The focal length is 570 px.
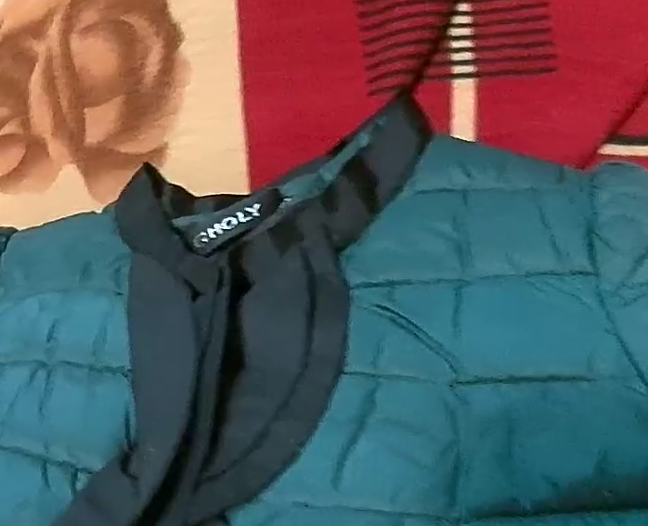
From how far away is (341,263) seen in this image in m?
0.25

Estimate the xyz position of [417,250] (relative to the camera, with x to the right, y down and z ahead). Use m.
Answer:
(0.039, -0.005, 0.243)

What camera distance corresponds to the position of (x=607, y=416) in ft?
0.53

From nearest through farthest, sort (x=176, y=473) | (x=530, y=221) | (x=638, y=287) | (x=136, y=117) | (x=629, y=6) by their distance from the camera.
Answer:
(x=176, y=473) < (x=638, y=287) < (x=530, y=221) < (x=629, y=6) < (x=136, y=117)

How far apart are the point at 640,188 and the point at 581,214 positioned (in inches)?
1.29

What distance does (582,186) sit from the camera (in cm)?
24.4

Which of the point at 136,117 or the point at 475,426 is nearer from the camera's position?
the point at 475,426

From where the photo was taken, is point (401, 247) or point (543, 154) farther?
point (543, 154)

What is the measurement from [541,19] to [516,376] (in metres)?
0.21

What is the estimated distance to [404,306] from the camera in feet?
0.73

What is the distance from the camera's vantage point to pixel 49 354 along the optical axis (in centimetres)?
24.0

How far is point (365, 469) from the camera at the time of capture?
6.58 inches

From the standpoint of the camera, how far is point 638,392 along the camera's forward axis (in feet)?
0.54

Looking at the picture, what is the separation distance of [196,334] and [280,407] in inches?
2.01

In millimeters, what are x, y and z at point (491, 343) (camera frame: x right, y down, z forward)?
(60, 29, 199)

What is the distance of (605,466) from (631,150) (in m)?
0.19

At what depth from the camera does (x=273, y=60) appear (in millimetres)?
317
